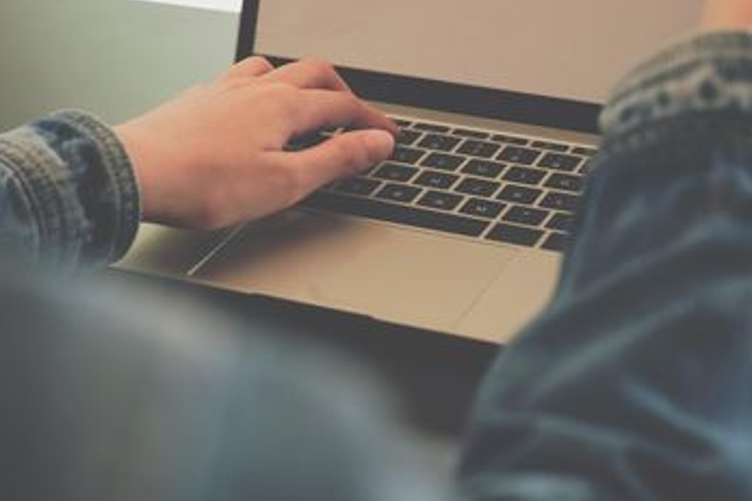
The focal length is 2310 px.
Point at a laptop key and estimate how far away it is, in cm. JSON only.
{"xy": [397, 213], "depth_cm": 115.1}
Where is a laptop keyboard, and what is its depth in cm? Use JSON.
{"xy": [469, 185], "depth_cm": 118.4}
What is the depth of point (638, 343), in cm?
72.4
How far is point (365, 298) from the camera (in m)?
1.061
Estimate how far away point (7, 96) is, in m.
1.351
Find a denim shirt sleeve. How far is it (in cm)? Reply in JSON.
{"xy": [16, 198], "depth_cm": 100.8}
